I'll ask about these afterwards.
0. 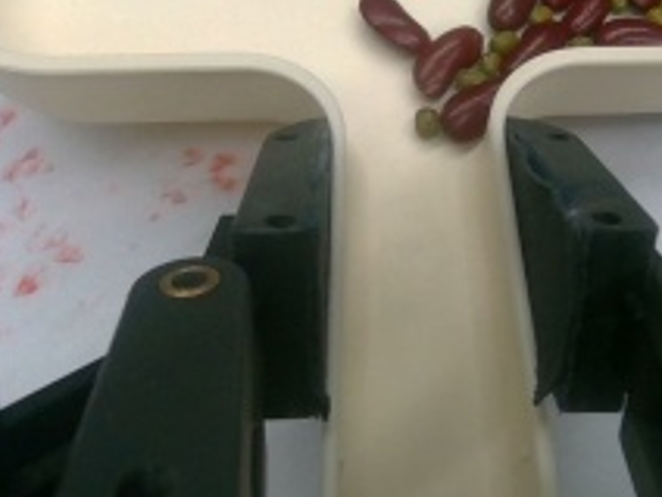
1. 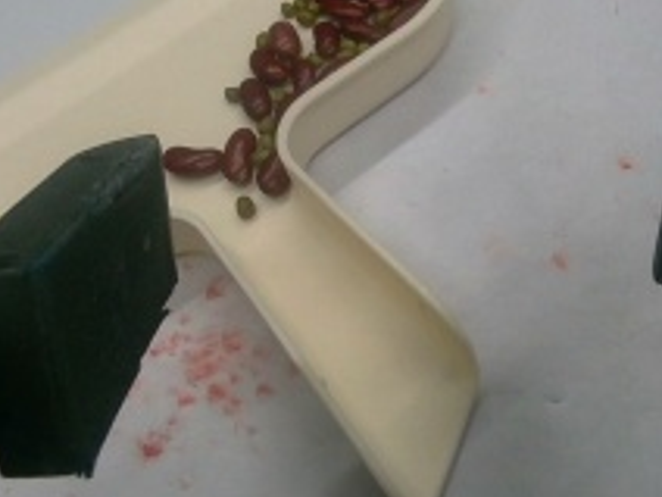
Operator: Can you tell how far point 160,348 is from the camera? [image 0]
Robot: approx. 6.0 cm
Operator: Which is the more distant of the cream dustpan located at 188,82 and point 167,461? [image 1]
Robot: the cream dustpan located at 188,82
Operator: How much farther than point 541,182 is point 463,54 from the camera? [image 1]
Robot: approx. 2.7 cm
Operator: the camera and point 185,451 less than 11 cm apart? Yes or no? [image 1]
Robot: no
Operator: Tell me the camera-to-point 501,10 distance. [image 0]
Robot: approx. 11.4 cm
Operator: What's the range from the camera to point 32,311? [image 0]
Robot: approx. 13.3 cm
